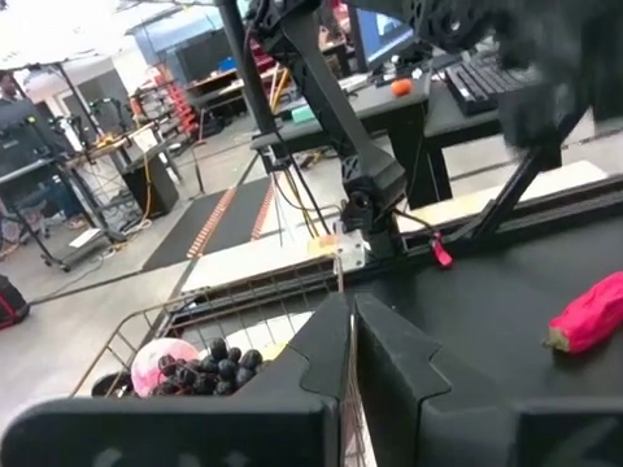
**Report the point-to-point distance between point (x=567, y=18) and point (x=547, y=138). Give it in centimetres.**
8.6

**Which is nearer in depth, point (x=547, y=138) or point (x=231, y=245)?**
point (x=547, y=138)

**Estimate the real-world distance between point (x=231, y=245) and point (x=515, y=366). Give it in centimetres.**
276.2

**Depth to point (x=579, y=107), please. Give it in centimetres.**
30.1

**Depth estimate for point (x=515, y=366), please. Give it in centimetres.**
40.6

